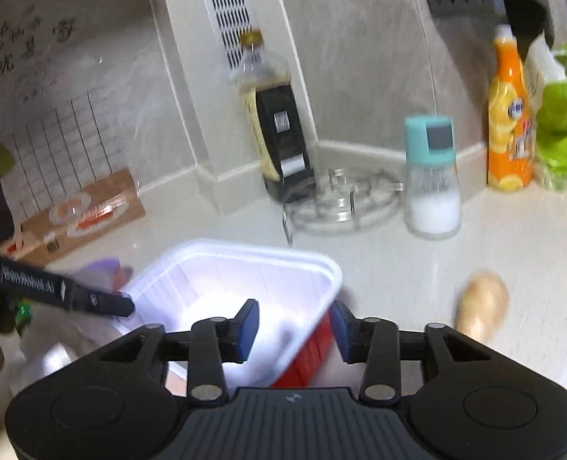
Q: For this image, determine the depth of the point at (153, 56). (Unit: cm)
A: 50.5
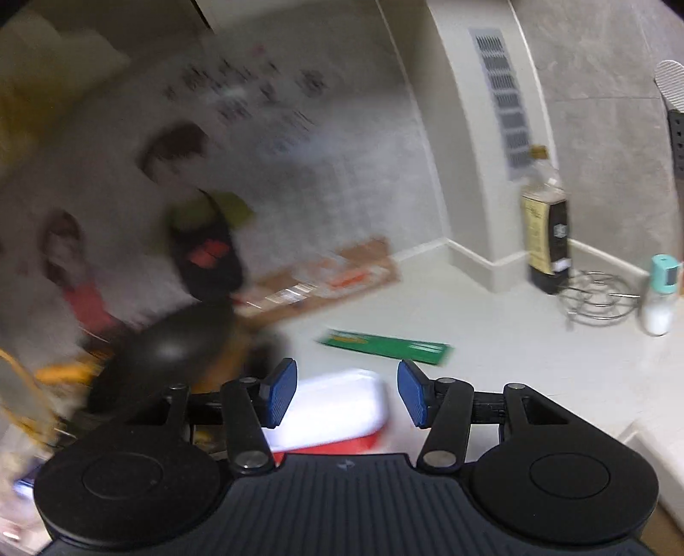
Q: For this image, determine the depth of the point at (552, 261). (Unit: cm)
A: 48.2
